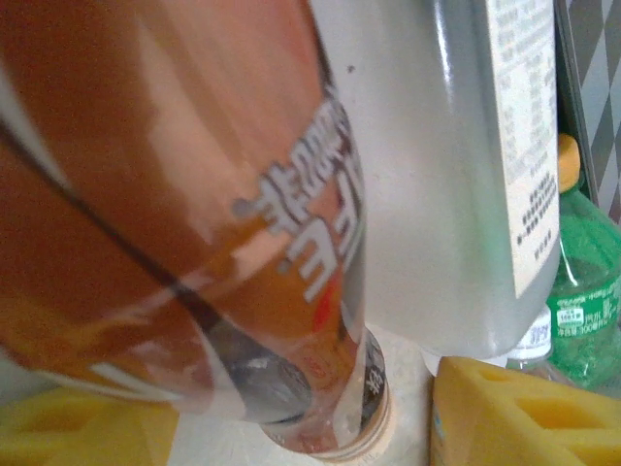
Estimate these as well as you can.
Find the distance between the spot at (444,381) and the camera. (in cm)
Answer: ~8.4 centimeters
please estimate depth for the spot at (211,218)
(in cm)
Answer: ~3.3 centimeters
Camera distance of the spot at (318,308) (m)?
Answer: ~0.047 meters
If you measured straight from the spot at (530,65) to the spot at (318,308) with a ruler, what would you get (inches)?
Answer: ~2.7 inches
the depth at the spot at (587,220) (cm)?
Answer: ~17.2 centimeters
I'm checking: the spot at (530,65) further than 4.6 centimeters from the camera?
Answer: yes
